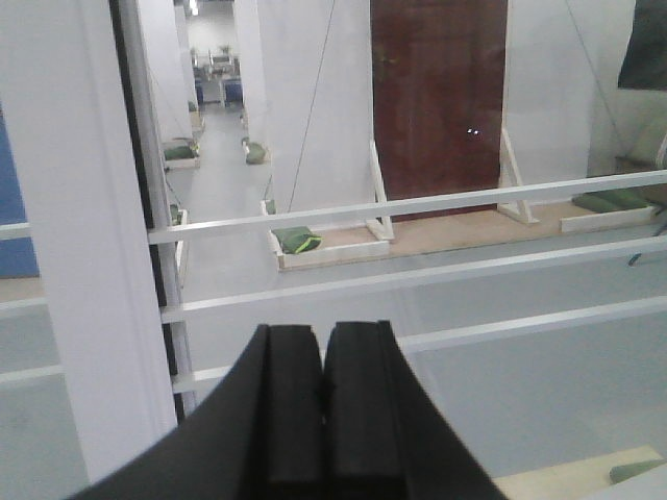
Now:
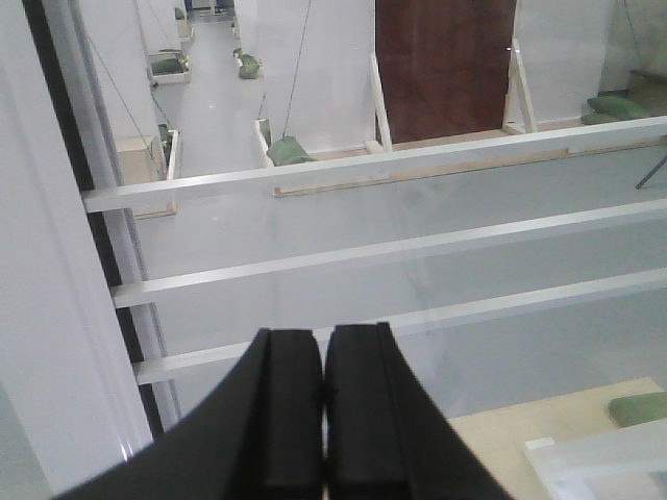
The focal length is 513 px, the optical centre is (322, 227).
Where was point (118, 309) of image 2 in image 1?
[163, 324]
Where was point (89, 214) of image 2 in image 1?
[150, 243]
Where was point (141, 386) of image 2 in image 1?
[175, 395]
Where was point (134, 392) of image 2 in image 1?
[170, 398]
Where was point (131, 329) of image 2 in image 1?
[173, 341]
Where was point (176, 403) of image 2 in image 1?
hidden
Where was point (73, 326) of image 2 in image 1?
[129, 335]
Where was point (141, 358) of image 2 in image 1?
[176, 372]
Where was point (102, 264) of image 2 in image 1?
[156, 283]
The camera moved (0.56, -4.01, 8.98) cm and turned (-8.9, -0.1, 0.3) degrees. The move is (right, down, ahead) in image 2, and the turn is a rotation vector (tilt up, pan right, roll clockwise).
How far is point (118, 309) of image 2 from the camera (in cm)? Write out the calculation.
Same point in image 1: (163, 324)
Lens distortion: small
Without the rotation = (163, 324) rotated by (8.9, 0.1, -0.3) degrees = (167, 244)
Shift in y = 244 - 309 = -65 px
Pixels from centre = 244 - 227 = 17 px
Depth = (focal length × move down - pixels from centre × move ahead) / shift = (513 × (-4.01) - 17 × 8.98) / (-65) = (-2057.13 - 152.66) / (-65) = -2209.79 / (-65) = 34.0 cm
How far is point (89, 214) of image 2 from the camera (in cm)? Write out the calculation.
Same point in image 1: (150, 243)
Lens distortion: small
Without the rotation = (150, 243) rotated by (8.9, 0.1, -0.3) degrees = (150, 164)
Shift in x = 150 - 89 = 61 px
Pixels from centre = 150 - 322 = -172 px
Depth = (focal length × move right - pixels from centre × move ahead) / shift = (513 × 0.56 - (-172) × 8.98) / 61 = (287.28 - (-1544.56)) / 61 = 1831.84 / 61 = 30.0 cm
